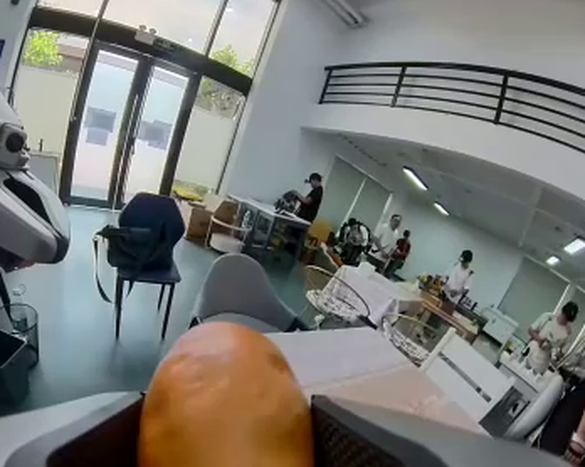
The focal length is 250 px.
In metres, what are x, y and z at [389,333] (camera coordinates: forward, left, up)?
(1.636, -0.677, -0.652)

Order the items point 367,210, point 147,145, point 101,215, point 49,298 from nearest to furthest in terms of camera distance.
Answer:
point 49,298 → point 101,215 → point 147,145 → point 367,210

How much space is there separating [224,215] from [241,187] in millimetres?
955

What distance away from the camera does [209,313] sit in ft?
2.97

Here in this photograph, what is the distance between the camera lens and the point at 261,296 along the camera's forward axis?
1.10m

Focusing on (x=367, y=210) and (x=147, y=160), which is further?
(x=367, y=210)

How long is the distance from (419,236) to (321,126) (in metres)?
3.97

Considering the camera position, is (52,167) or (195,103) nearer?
(52,167)

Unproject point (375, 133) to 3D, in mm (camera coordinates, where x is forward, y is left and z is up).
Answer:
(3899, -1293, 1531)

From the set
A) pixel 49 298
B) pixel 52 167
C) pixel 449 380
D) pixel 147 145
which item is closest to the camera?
pixel 449 380

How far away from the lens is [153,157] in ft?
11.72

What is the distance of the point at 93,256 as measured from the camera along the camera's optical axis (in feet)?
6.41

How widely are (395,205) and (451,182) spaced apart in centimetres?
252.7

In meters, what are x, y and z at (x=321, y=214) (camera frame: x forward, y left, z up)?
(6.113, -0.694, 0.457)

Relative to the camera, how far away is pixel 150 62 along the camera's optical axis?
3.06 meters

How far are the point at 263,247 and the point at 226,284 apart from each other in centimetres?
287.8

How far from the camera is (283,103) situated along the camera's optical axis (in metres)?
4.47

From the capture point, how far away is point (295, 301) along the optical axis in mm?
2965

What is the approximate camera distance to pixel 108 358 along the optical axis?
105.3 cm

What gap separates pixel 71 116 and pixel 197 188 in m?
2.31

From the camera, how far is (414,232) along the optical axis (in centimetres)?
678.2

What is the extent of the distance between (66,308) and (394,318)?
96.01 inches

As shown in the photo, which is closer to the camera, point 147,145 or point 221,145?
point 147,145
